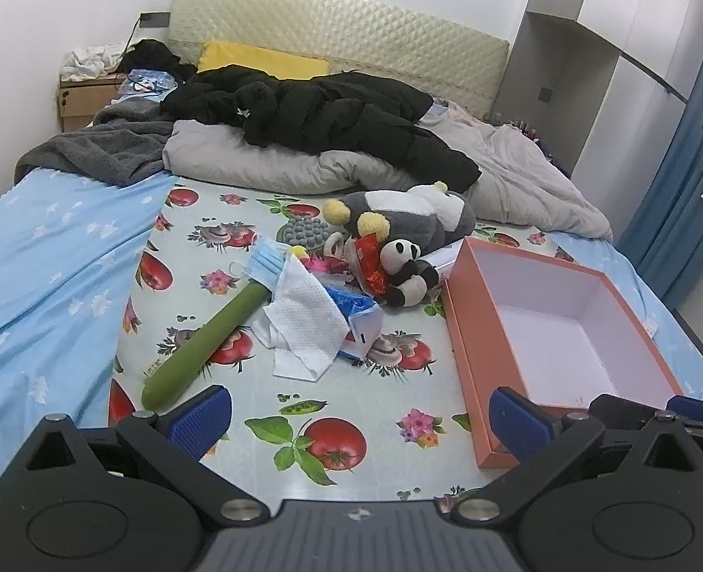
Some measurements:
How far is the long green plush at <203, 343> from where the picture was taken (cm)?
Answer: About 46.6 cm from the camera.
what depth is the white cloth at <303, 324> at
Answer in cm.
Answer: The white cloth at <303, 324> sits about 53.0 cm away.
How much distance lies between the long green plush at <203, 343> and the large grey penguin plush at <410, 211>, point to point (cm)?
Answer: Close to 41.5 cm.
